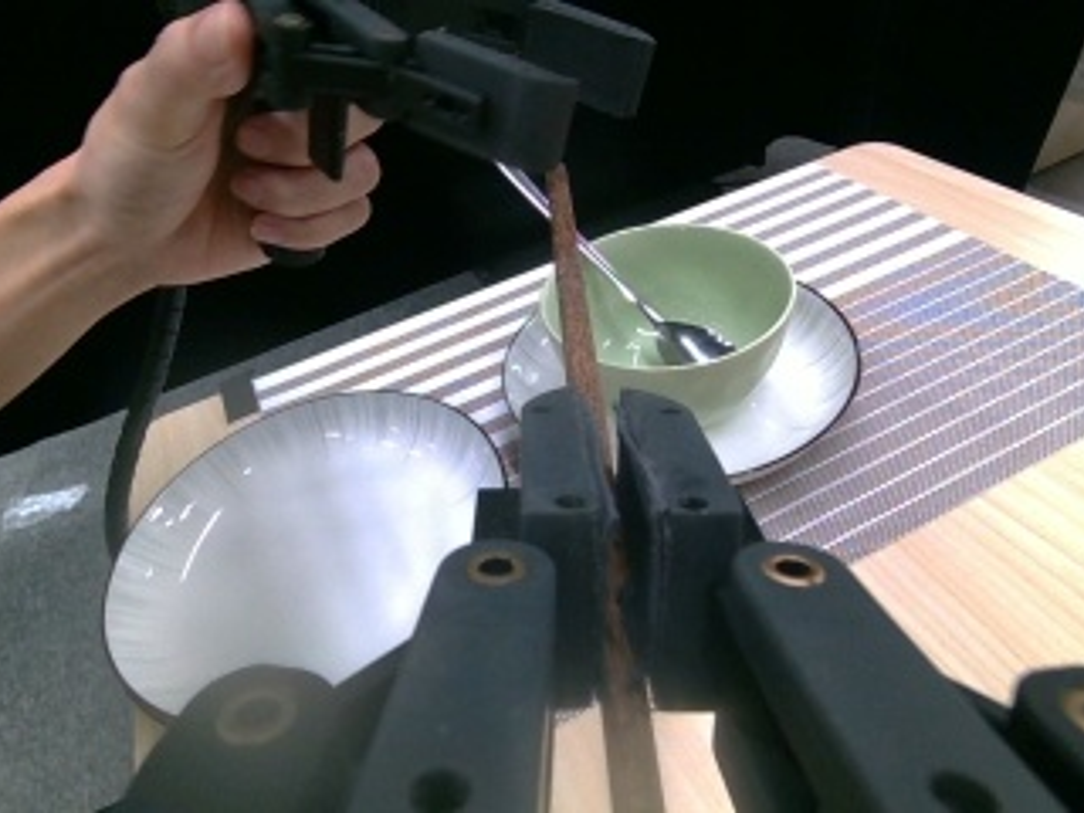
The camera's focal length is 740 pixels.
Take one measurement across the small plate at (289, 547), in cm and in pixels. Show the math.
Physical size ≈ 17.8 cm
Edges: (115, 668), (482, 431)
Size in pixels = √((482 - 115)² + (668 - 431)²) = 437 px
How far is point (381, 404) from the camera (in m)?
0.38
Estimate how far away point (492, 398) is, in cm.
42.9
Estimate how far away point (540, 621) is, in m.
0.06
